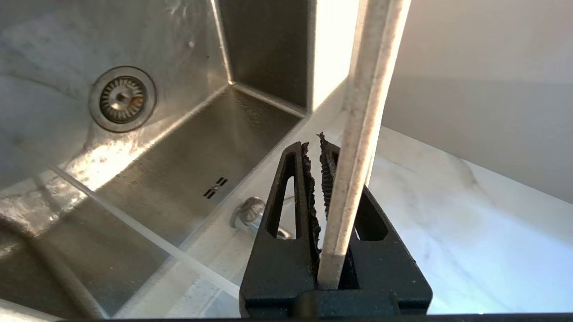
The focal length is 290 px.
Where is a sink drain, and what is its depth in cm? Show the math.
Position in the image: (122, 94)
Edge pixels: (89, 99), (155, 99)
Size in the image = 155 − 89 = 66 px
True size ≈ 10.8 cm
Depth = focal length × true size ÷ size in the image = 290 × 10.8 ÷ 66 = 47.5 cm
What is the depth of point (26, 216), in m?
0.425
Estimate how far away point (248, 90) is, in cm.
66.0
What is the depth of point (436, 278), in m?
0.506
